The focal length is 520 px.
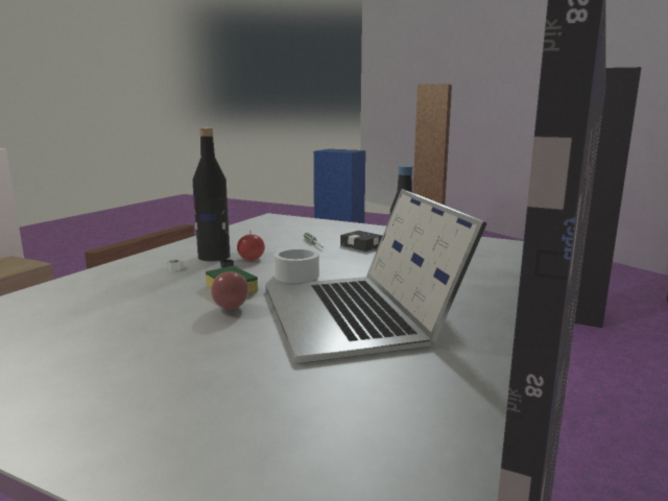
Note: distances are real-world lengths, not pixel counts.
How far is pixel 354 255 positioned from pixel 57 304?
0.640 meters

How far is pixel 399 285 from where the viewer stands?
92.9 cm

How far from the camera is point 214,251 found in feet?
3.995

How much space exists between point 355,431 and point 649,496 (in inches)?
59.07

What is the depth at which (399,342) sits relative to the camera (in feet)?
2.535

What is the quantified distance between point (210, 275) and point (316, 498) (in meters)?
0.620

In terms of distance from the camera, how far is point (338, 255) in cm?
127.4

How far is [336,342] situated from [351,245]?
58.0 cm

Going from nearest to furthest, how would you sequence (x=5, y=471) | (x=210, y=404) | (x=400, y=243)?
(x=5, y=471) → (x=210, y=404) → (x=400, y=243)

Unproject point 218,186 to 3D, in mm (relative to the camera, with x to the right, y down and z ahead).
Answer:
(-261, -145, 1187)

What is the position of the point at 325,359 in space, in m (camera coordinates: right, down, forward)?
(-0.012, 0.156, 0.744)

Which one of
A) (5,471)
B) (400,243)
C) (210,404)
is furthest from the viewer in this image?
(400,243)

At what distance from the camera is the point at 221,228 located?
1.214 m

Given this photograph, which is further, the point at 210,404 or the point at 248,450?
the point at 210,404

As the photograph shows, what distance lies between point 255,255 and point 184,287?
0.208 metres

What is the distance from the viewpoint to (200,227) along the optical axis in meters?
1.206

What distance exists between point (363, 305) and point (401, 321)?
0.094 metres

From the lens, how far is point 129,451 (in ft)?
1.811

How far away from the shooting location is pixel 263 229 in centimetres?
154.4

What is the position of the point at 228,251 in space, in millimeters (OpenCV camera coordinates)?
(-251, 1, 1244)

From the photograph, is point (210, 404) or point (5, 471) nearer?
point (5, 471)

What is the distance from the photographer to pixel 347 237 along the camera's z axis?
133.7 centimetres
